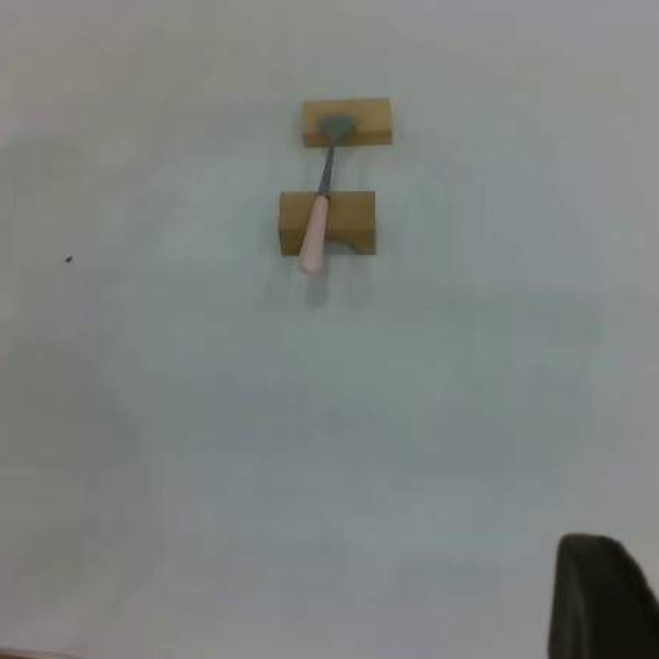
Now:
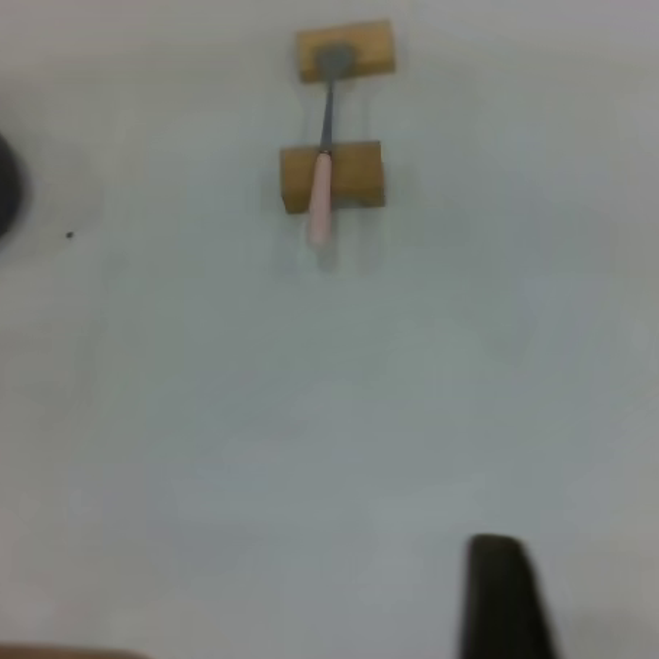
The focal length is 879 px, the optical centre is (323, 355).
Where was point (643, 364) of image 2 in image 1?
[617, 412]
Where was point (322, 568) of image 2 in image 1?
[287, 586]
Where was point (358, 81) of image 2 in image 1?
[357, 149]
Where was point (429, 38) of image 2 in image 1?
[424, 120]
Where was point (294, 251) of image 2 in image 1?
[285, 286]
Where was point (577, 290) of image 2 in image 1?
[554, 341]
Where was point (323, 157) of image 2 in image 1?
[321, 198]
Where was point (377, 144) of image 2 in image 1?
[371, 193]
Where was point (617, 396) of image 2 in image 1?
[592, 439]
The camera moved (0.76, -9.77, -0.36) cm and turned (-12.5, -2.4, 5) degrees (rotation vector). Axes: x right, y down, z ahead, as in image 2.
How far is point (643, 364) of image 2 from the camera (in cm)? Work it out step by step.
Match in image 1: (617, 412)
Lens distortion: small
Corrected for the turn = (617, 412) rotated by (12.5, 2.4, -5) degrees = (658, 190)
Parallax in y = 190 − 364 = -174 px
Pixels from centre = 190 − 355 = -165 px
Depth = (focal length × move down − pixels from centre × move ahead) ÷ parallax = (879 × (-9.77) − (-165) × (-0.36)) ÷ (-174) = (-8587.83 − 59.4) ÷ (-174) = -8647.23 ÷ (-174) = 49.7 cm
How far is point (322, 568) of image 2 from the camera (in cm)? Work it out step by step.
Match in image 1: (287, 586)
Lens distortion: small
Corrected for the turn = (287, 586) rotated by (12.5, 2.4, -5) degrees = (336, 390)
Parallax in y = 390 − 568 = -178 px
Pixels from centre = 390 − 355 = 35 px
Depth = (focal length × move down − pixels from centre × move ahead) ÷ parallax = (879 × (-9.77) − 35 × (-0.36)) ÷ (-178) = (-8587.83 − (-12.6)) ÷ (-178) = -8575.23 ÷ (-178) = 48.2 cm
